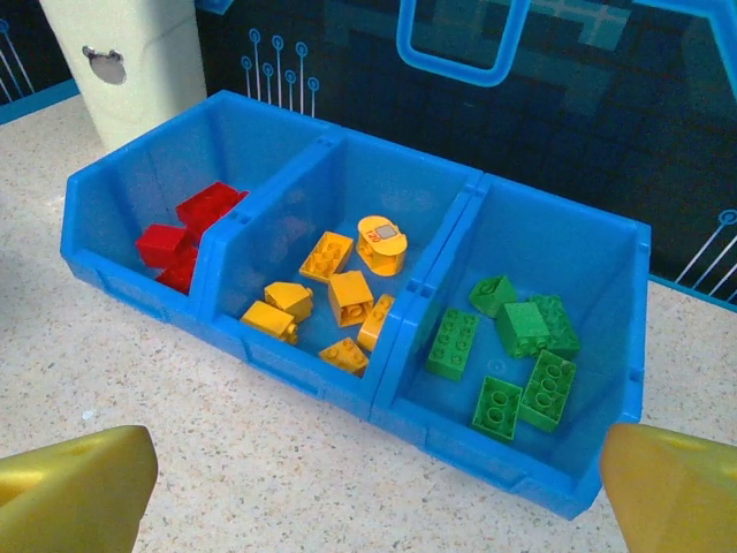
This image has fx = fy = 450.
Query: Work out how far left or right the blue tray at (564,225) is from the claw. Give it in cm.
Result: right 17.3 centimeters
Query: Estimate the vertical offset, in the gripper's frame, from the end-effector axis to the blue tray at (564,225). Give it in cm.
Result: down 6.2 centimeters
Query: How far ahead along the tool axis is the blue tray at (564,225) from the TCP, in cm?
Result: approx. 31.9 centimeters
